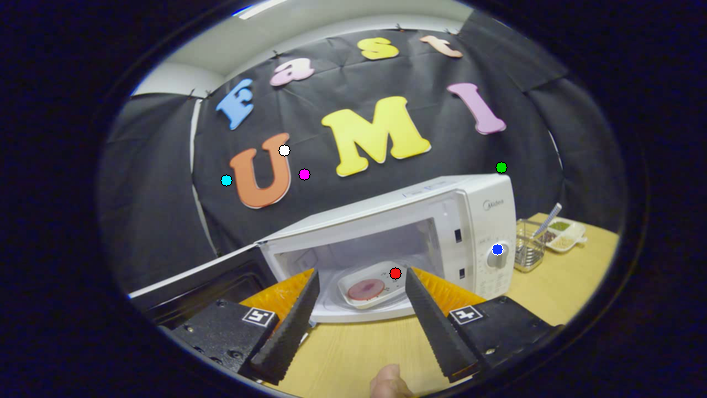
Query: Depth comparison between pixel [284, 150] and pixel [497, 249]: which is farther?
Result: pixel [284, 150]
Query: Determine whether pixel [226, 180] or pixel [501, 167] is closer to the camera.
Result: pixel [501, 167]
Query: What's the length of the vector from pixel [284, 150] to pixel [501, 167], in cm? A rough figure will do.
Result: 86
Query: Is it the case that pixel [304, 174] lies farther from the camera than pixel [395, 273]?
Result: Yes.
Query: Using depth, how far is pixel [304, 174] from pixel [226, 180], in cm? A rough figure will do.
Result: 39
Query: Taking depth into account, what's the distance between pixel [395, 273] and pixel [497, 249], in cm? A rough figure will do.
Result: 26
